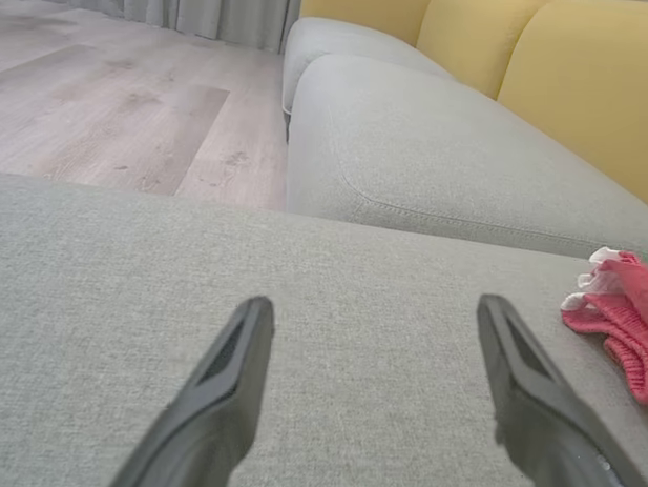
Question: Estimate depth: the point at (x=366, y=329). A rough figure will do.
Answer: ~268mm

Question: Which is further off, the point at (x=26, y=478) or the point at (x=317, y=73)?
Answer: the point at (x=317, y=73)

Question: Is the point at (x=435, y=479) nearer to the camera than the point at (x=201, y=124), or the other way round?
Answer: the point at (x=435, y=479)

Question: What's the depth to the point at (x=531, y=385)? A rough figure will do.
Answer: ~77mm

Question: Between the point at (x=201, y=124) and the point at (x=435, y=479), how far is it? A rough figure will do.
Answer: ~1731mm

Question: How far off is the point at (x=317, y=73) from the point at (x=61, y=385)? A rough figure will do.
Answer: ~1173mm

